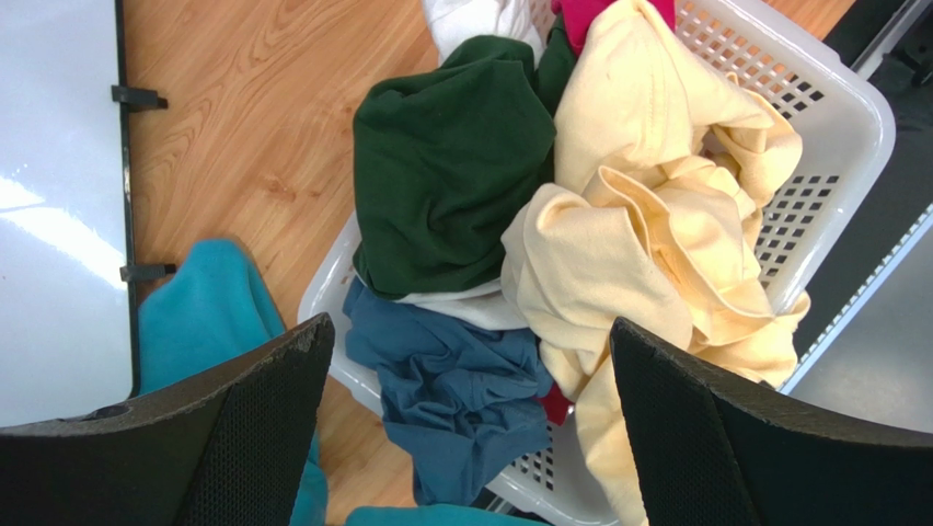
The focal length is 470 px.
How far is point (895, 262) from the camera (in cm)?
39.6
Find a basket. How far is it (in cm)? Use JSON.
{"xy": [739, 35], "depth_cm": 30.6}
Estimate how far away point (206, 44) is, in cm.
40.9
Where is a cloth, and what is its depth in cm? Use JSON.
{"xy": [451, 125], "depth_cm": 24.2}
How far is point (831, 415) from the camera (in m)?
0.079
